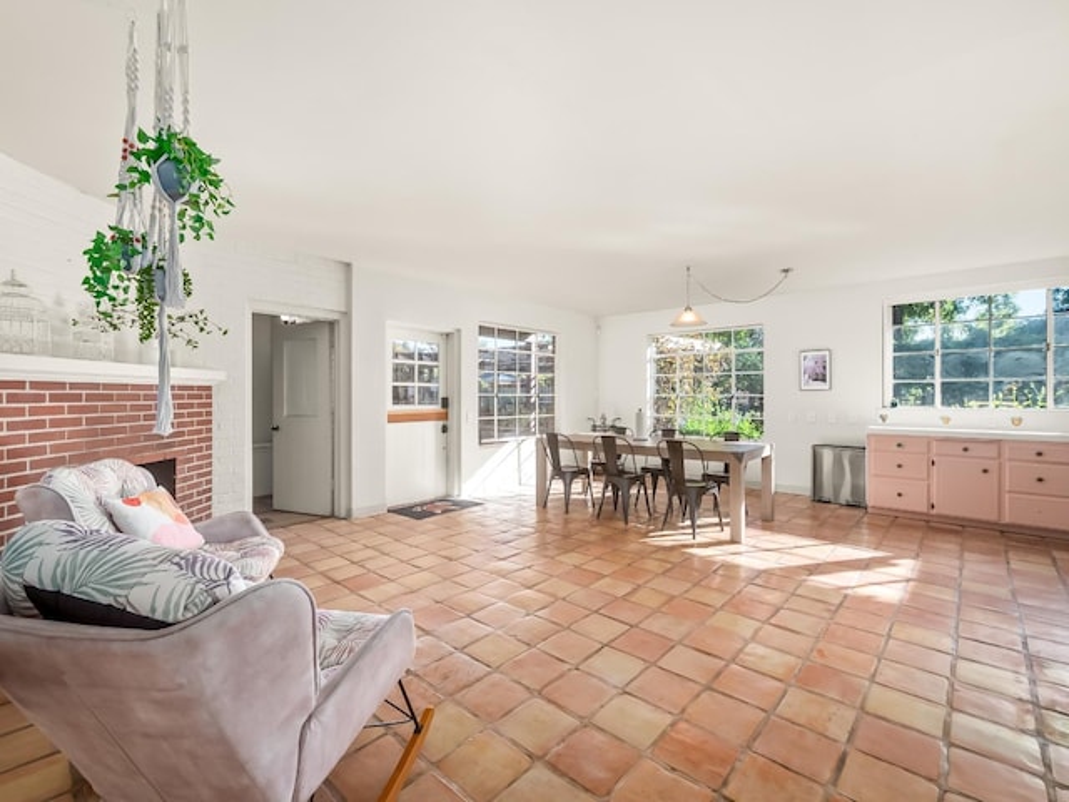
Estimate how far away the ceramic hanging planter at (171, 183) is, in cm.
155.9
